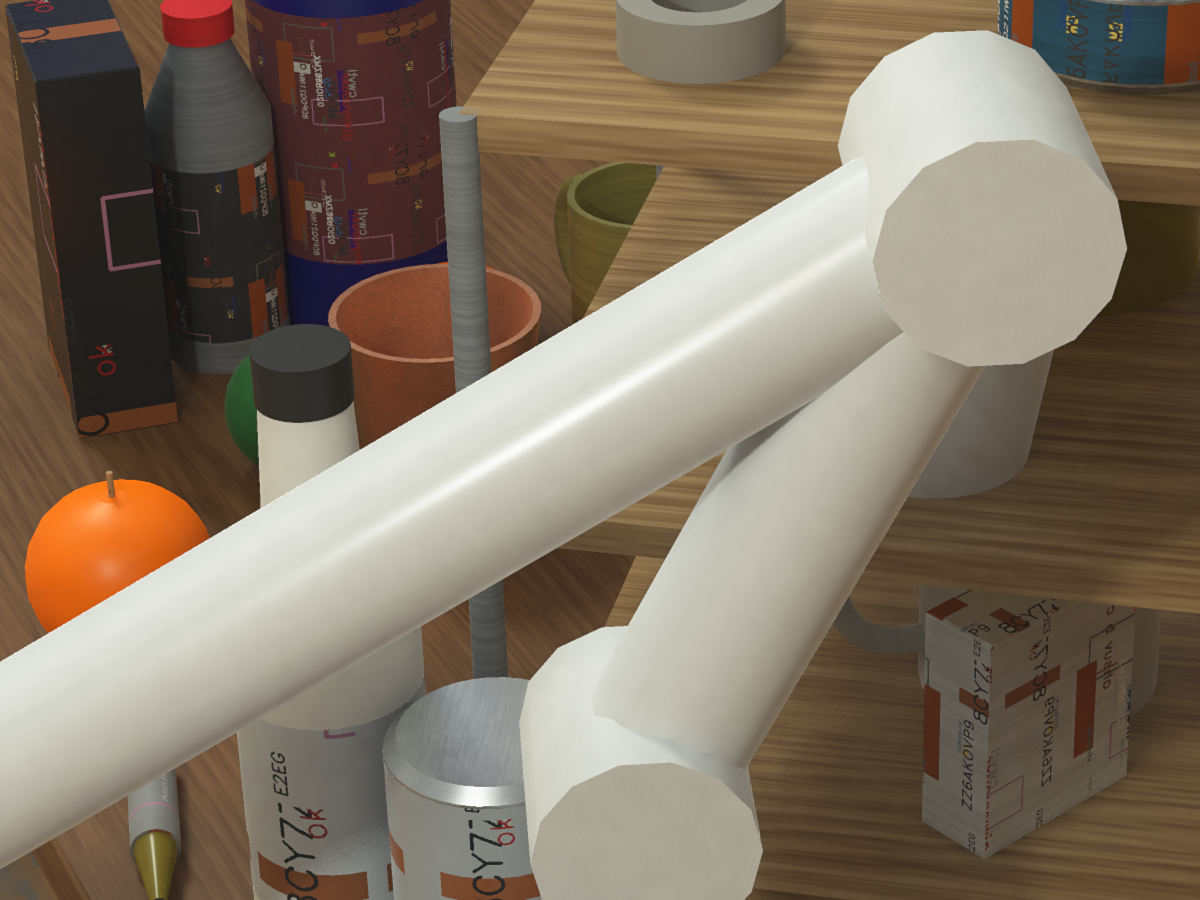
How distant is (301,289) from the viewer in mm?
1498

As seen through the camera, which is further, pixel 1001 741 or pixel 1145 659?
pixel 1145 659

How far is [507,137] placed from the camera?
1.02 m

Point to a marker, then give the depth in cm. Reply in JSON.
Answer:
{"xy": [155, 833], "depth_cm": 116.5}

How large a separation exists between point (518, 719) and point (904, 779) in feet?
0.68

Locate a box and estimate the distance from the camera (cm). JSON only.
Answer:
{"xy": [1021, 712], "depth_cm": 112.6}

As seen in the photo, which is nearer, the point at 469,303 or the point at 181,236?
the point at 469,303

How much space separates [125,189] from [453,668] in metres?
0.26

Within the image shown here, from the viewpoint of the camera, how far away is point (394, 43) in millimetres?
1437

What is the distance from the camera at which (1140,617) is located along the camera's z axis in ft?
3.92

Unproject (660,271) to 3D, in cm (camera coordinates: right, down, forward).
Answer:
(2.2, -6.4, 122.7)

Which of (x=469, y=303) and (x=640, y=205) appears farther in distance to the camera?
(x=640, y=205)

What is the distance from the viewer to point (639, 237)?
125.1cm

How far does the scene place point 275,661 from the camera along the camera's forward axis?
2.851ft

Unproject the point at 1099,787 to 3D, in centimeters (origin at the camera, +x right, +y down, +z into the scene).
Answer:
(17.2, 11.6, 117.3)

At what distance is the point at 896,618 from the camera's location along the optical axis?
4.183ft

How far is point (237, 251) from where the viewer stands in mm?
1457

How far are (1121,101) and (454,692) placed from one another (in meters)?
0.27

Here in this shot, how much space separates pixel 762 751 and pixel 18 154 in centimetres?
64.7
